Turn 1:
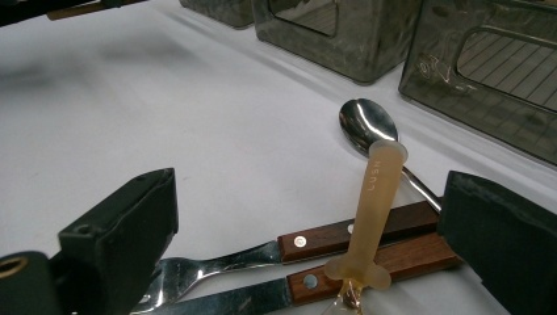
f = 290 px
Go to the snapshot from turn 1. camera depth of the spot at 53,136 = 22.7 cm
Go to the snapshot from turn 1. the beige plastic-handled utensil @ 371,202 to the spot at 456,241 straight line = 4.8 cm
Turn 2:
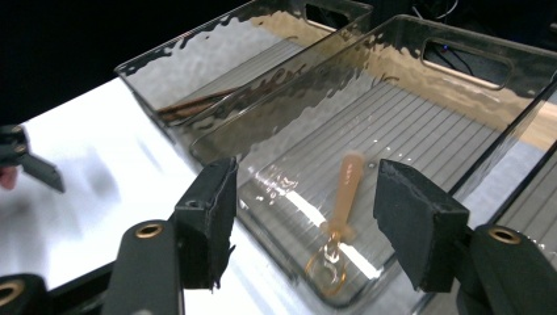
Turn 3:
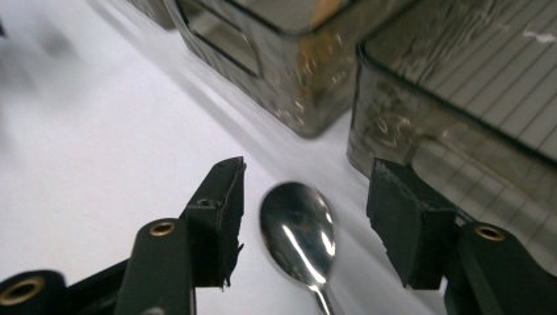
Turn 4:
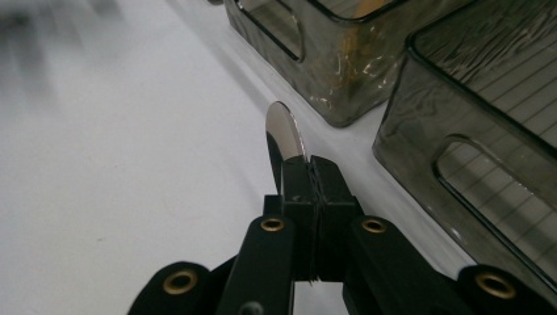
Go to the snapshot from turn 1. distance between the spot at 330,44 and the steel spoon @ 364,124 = 8.7 cm
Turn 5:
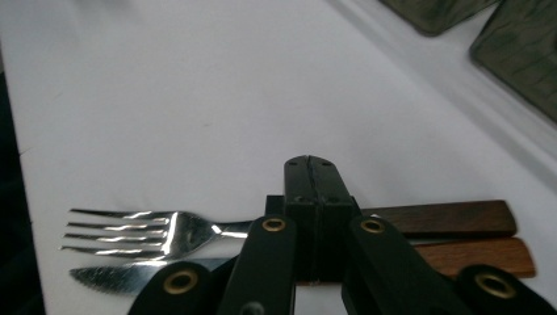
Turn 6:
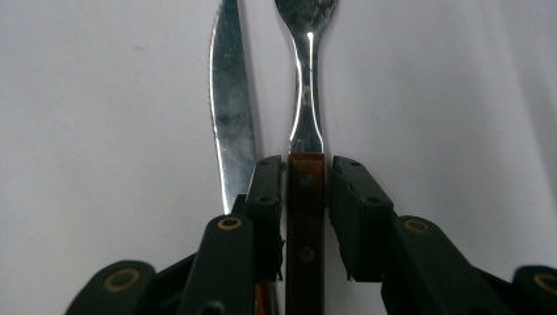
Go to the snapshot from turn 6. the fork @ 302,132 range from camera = 9.6 cm
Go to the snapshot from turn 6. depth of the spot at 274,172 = 8.1 cm
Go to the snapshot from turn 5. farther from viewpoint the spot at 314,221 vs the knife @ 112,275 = the knife @ 112,275
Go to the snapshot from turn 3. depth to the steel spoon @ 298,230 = 13.4 cm
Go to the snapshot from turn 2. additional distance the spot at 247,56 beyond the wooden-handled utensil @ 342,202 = 18.1 cm
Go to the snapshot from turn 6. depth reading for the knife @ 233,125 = 10.3 cm
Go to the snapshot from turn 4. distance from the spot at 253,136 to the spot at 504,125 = 12.9 cm
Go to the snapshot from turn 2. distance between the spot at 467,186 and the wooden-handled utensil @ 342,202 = 9.1 cm
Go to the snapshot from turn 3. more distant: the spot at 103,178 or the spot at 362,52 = the spot at 103,178
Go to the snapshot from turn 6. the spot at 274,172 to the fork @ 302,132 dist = 2.2 cm
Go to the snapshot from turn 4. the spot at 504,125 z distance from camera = 8.5 cm
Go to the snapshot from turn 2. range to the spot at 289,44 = 43.4 cm
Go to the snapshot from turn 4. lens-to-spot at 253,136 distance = 18.2 cm
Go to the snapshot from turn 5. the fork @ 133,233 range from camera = 14.3 cm
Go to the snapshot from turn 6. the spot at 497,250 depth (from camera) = 10.6 cm
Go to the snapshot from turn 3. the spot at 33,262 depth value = 16.3 cm
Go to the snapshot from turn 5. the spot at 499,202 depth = 12.7 cm
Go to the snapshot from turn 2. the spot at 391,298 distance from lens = 18.8 cm
